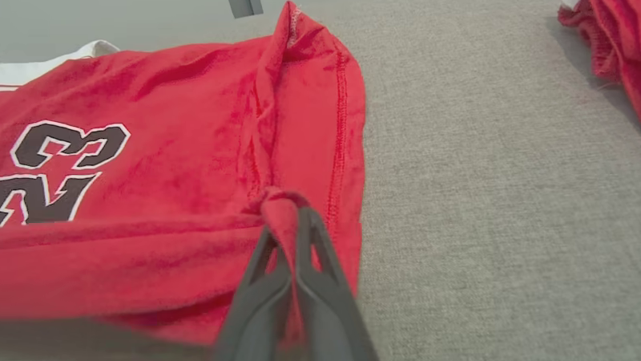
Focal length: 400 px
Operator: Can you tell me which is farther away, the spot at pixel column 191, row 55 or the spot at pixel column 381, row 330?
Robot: spot at pixel column 191, row 55
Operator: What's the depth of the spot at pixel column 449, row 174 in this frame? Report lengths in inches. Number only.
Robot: 7.9
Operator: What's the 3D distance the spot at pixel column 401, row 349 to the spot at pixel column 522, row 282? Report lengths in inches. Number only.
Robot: 2.2
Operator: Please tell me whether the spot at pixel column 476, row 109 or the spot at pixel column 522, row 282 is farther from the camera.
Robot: spot at pixel column 476, row 109
